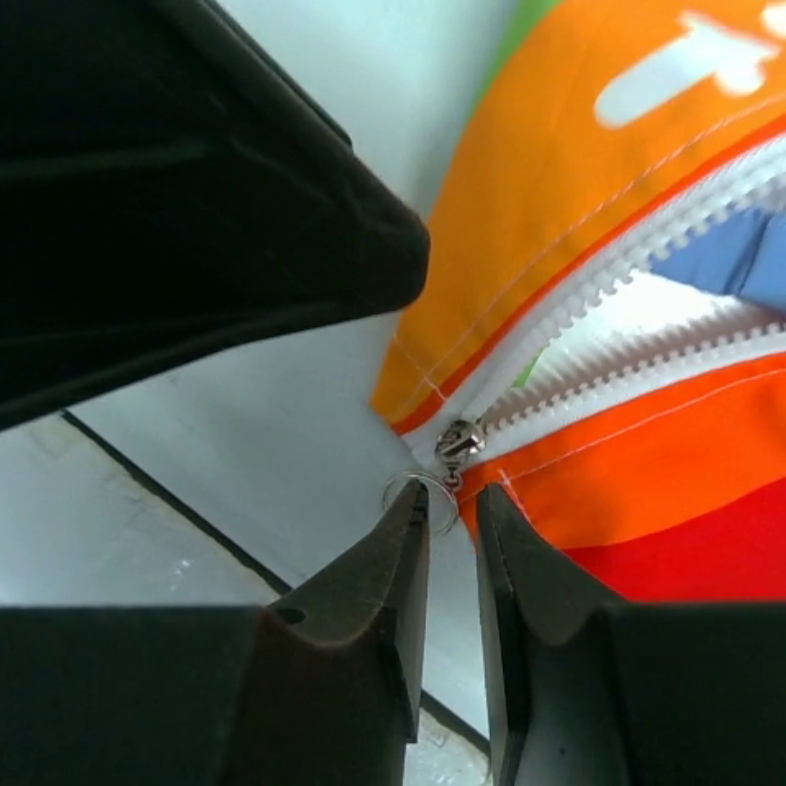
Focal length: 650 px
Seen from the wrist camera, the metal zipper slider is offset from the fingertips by 0.2 centimeters to the right.
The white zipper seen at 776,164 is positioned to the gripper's right.
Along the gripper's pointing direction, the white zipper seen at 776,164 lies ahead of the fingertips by 0.9 centimeters.
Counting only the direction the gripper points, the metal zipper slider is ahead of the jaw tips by 1.1 centimeters.
